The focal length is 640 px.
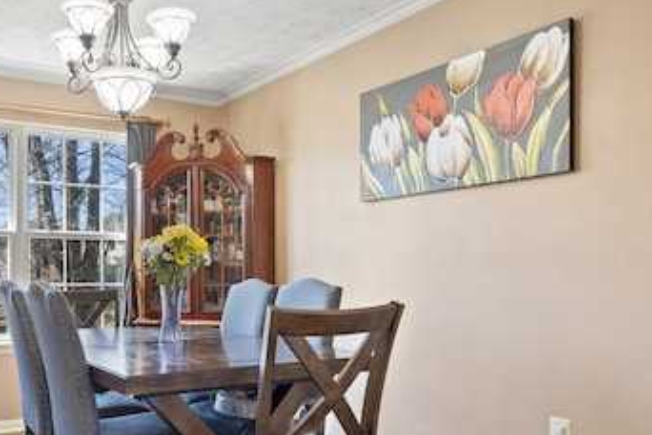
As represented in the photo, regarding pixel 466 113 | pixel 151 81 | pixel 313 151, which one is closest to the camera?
pixel 151 81

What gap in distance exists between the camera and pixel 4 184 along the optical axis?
4.24 meters

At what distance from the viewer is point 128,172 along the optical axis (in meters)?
4.59

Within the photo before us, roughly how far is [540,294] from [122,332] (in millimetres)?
1992

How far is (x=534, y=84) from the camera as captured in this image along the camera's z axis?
302 cm

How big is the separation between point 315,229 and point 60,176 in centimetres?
191

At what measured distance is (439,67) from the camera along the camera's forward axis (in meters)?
3.45

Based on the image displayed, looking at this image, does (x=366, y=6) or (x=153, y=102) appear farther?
(x=153, y=102)

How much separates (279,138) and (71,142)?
1533 mm

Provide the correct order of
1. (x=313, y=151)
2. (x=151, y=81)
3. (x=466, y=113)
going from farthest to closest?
(x=313, y=151) → (x=466, y=113) → (x=151, y=81)

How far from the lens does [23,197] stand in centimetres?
428

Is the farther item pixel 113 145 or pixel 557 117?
pixel 113 145

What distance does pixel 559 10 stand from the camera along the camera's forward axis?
118 inches

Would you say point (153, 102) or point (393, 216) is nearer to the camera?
point (393, 216)

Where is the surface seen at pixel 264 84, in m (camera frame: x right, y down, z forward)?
(-0.47, -0.97, 4.82)

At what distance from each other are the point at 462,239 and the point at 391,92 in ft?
3.06

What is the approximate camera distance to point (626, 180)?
8.92ft

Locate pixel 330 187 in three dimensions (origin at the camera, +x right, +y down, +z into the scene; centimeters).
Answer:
(1, -18, 414)

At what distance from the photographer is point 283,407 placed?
2.07 meters

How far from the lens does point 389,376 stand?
3.60 metres

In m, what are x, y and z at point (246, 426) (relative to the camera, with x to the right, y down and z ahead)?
(-0.33, 0.87, 2.59)

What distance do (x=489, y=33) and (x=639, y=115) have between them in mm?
855

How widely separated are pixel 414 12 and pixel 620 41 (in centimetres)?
116
